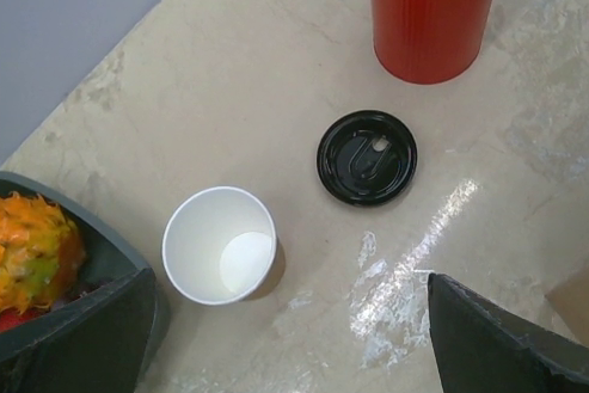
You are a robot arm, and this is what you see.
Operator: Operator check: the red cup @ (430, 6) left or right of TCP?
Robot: right
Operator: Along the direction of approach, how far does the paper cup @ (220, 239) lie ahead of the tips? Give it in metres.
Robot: 0.171
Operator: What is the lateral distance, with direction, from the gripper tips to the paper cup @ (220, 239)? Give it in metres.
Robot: left by 0.074
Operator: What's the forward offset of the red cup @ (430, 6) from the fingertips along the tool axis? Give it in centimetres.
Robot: 26.4
